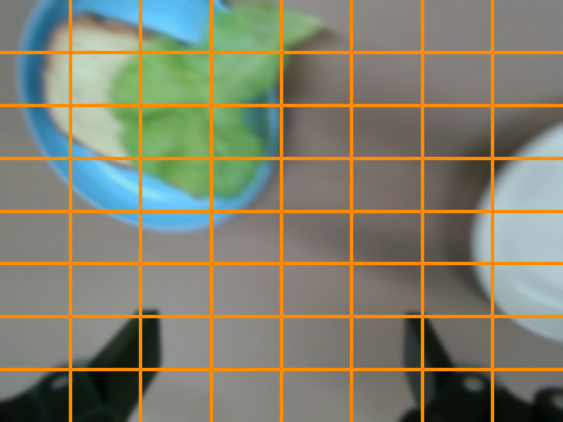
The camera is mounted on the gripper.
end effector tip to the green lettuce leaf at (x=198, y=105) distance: 16.0 centimeters.
